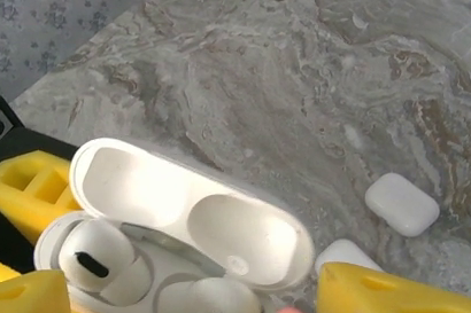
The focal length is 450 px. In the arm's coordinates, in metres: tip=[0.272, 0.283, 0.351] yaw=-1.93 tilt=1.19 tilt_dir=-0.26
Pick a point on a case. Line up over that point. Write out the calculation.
Case: pixel (198, 209)
Going straight down, the gripper lands at: (196, 291)
Gap right in the image: about 0.003 m
Gap up in the image: about 0.014 m
Image right, in the arm's axes = (cos(yaw), sin(yaw)) = (cos(-1.93), sin(-1.93)) = (-0.352, -0.936)
Image up, in the arm's axes = (-sin(yaw), cos(yaw)) = (0.936, -0.352)
Move = gap right * image right + gap up * image up = 0.003 * (-0.352, -0.936) + 0.014 * (0.936, -0.352) = (0.012, -0.008) m
Goal = tip + move = (0.272, 0.283) + (0.012, -0.008) = (0.284, 0.275) m
Length of the move = sqrt(0.012^2 + (-0.008)^2) = 0.014 m
Lined up to begin with (within 0.02 m)? 0.014 < 0.02, so yes
